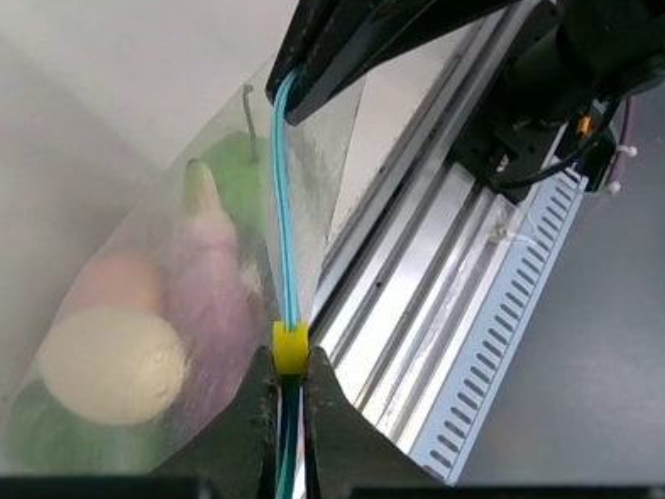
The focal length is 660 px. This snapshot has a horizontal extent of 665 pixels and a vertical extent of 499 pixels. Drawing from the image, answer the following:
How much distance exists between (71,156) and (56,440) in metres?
0.183

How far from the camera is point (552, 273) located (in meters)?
0.522

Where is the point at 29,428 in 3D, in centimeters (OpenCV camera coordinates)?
(-13.2, 7.8, 27.8)

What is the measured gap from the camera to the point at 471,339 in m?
0.470

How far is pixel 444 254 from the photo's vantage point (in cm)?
48.3

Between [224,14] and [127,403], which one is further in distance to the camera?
[224,14]

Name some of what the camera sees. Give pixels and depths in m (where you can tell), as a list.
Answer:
- purple eggplant (207,274)
- light blue zipper (285,208)
- yellow slider (286,349): 0.142 m

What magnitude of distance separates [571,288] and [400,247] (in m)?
0.153

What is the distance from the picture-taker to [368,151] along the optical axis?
1.584ft

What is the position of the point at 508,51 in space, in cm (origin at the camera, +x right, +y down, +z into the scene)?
(14.8, -16.6, 57.1)

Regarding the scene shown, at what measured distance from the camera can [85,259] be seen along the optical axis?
37.5 cm

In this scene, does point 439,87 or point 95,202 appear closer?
point 95,202

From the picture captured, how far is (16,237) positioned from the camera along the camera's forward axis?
361 millimetres

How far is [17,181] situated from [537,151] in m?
0.381

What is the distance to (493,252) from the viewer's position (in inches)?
19.75

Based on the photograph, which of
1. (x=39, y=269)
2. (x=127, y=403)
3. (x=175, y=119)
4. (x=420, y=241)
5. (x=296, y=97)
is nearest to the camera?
(x=296, y=97)

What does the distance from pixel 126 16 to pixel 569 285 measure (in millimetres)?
379

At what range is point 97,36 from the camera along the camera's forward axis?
1.377 feet
